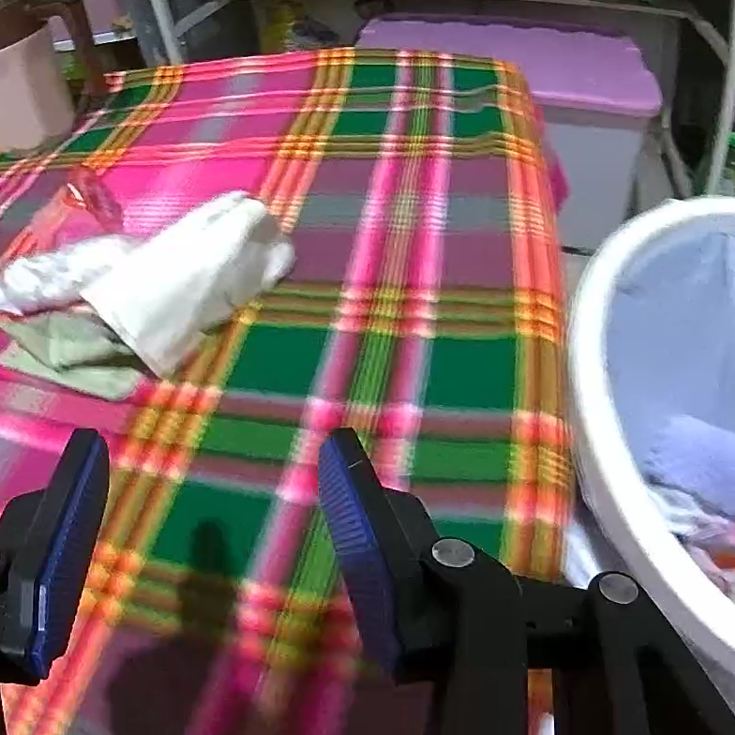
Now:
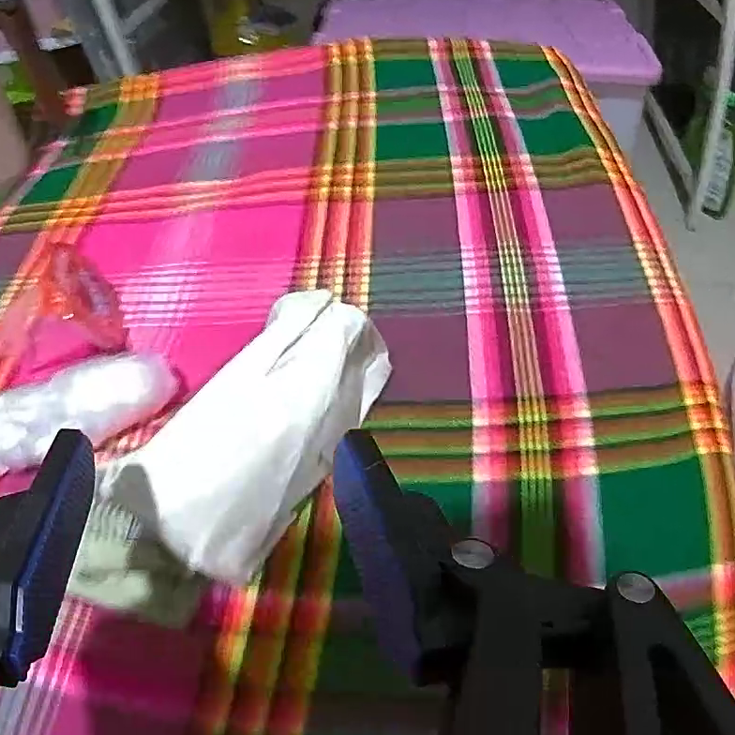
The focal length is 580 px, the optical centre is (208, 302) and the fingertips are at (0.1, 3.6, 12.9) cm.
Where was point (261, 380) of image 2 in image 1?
[189, 236]
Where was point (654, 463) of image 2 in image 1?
[480, 336]
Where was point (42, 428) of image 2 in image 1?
[50, 278]
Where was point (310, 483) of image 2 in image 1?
[217, 314]
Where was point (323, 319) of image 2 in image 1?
[240, 206]
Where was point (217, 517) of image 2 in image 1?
[148, 314]
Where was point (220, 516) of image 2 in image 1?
[150, 313]
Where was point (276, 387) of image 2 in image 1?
[198, 242]
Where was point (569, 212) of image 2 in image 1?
[467, 174]
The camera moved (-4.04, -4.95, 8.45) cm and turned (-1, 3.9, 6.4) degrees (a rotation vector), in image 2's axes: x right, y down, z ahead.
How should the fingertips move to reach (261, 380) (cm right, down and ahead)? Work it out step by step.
Match in image 1: (189, 236)
Lens distortion: small
Corrected for the turn = (189, 236) rotated by (1, -3.9, -6.4) degrees = (141, 230)
Disparity in y = 230 − 380 = -150 px
Pixels from centre = 230 − 302 = -72 px
Depth = (focal length × move down − pixels from centre × move ahead) ÷ disparity = (580 × (-4.95) − (-72) × 8.45) ÷ (-150) = (-2871 − (-608.4)) ÷ (-150) = -2262.6 ÷ (-150) = 15.1 cm
Right of the camera = (x − centre x) × depth ÷ focal length = (261 − 208) × 15.1 ÷ 580 = 1.4 cm
Down from the camera = (y − centre y) × depth ÷ focal length = (380 − 302) × 15.1 ÷ 580 = 2.0 cm
From the fingertips = (right, down, depth) − fingertips = (1.4, 2.0, 15.1) − (0.1, 3.6, 12.9) = (1.3, -1.6, 2.2) cm
Between the fingers? no
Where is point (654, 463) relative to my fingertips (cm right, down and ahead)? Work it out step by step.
Match in image 1: (480, 336)
Lens distortion: too large to triangulate
Depth ≈ 12.9 cm
Right of the camera ≈ 13.3 cm
Down from the camera ≈ 4.8 cm
From the fingertips = (right, down, depth) − fingertips = (13.3, 4.8, 12.9) − (0.1, 3.6, 12.9) = (13.2, 1.2, 0.0) cm
Between the fingers? no
